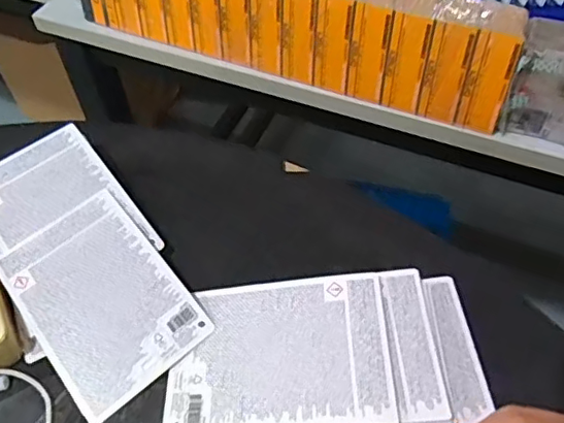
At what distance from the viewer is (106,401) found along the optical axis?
44.8cm

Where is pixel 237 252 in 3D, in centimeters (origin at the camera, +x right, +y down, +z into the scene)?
(-4.0, 3.5, 51.4)

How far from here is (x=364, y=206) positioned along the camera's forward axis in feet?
1.816

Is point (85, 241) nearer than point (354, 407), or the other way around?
point (354, 407)

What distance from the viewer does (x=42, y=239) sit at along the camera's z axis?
0.504 m

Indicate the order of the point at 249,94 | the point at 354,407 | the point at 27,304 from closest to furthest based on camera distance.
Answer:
the point at 354,407 < the point at 27,304 < the point at 249,94

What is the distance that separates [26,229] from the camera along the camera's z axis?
511 mm

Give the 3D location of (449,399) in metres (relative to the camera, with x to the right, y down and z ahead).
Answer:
(0.116, 0.130, 0.427)

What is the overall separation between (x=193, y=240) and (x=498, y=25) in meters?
0.332

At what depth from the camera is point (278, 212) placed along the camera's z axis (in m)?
0.541

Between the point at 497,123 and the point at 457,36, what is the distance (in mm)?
106

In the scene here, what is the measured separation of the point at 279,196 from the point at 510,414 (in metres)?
0.279

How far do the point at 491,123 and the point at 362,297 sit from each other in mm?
238

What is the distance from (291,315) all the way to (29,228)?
0.246m

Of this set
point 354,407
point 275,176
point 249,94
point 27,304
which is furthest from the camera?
point 249,94

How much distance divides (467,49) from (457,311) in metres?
0.233

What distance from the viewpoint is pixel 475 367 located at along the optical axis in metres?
0.445

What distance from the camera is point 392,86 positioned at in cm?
59.0

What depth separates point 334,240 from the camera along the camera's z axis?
0.517m

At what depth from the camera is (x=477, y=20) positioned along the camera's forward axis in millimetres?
504

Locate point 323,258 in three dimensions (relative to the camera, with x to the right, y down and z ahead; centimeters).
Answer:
(3.4, 3.9, 49.8)

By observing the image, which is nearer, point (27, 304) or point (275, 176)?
point (27, 304)

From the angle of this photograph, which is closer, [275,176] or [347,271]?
[347,271]
